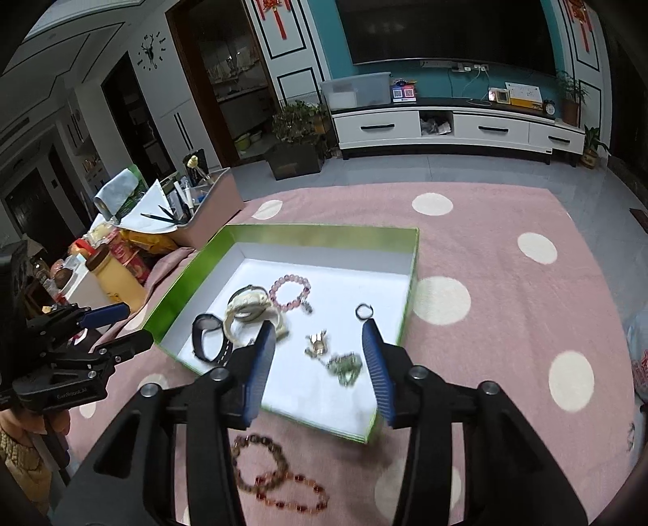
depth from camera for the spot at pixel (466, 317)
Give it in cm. around 23.0 cm
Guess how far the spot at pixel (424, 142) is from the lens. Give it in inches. around 58.1 in
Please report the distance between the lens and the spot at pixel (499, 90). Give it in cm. around 113.7 cm
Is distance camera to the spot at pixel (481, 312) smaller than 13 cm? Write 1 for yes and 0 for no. 0
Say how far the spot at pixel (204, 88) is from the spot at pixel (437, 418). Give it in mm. around 2956 mm
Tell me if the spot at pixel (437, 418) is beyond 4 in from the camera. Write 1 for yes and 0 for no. 0
